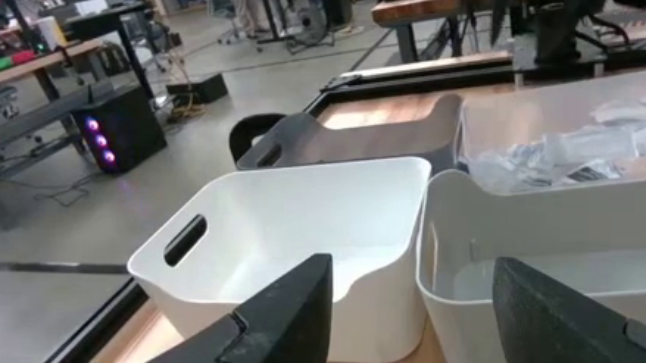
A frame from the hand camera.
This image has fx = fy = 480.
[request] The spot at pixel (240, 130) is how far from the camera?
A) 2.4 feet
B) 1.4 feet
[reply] A
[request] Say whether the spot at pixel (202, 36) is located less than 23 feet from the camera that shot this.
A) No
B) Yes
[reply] B
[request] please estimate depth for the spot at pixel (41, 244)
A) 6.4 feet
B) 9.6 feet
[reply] B
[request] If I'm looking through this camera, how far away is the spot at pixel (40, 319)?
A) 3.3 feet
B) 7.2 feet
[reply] B
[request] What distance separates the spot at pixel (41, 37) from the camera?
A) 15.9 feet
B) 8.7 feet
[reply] B
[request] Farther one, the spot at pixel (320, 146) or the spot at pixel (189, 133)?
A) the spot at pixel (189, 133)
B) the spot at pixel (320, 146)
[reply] A
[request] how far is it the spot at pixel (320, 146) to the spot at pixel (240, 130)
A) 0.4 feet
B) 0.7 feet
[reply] B
